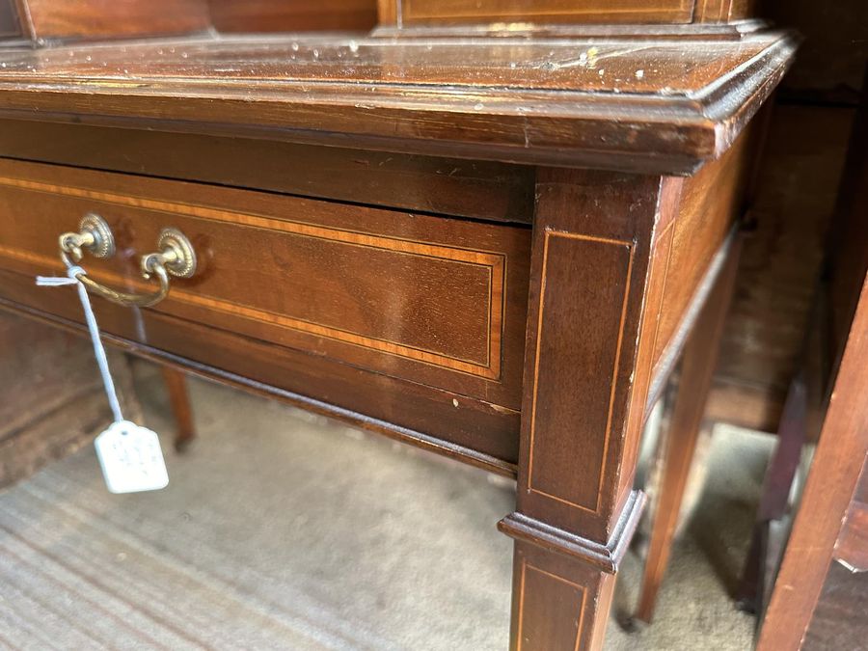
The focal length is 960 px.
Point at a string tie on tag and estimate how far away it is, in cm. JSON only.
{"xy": [91, 328], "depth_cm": 59.9}
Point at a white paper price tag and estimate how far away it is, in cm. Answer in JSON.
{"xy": [131, 458], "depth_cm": 60.8}
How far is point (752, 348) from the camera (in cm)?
90.7
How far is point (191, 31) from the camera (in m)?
0.841
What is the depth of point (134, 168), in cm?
54.1
